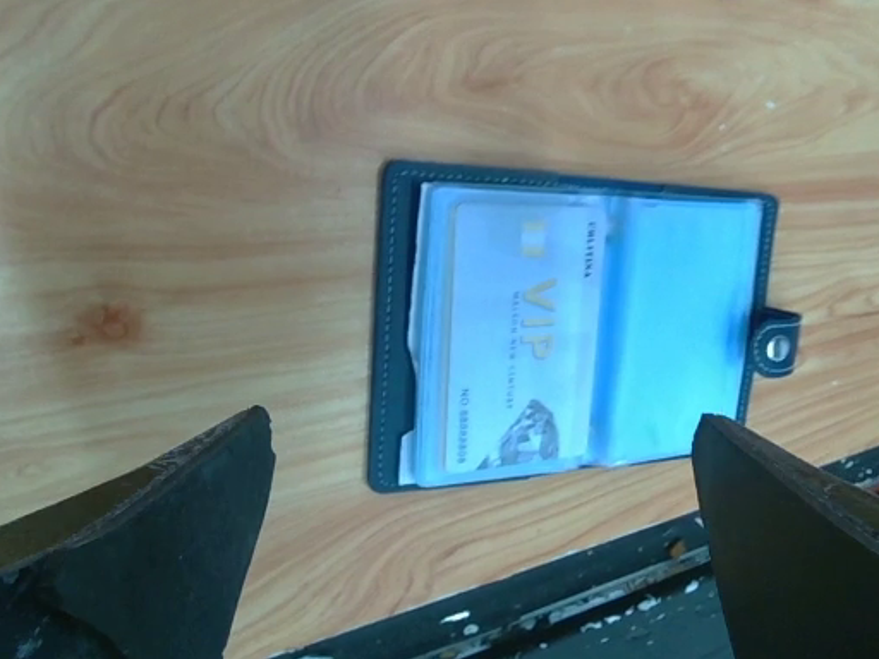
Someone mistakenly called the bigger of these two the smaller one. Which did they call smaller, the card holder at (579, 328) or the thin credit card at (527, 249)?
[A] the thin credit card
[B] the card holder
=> B
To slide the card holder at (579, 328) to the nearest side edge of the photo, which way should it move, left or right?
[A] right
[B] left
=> A
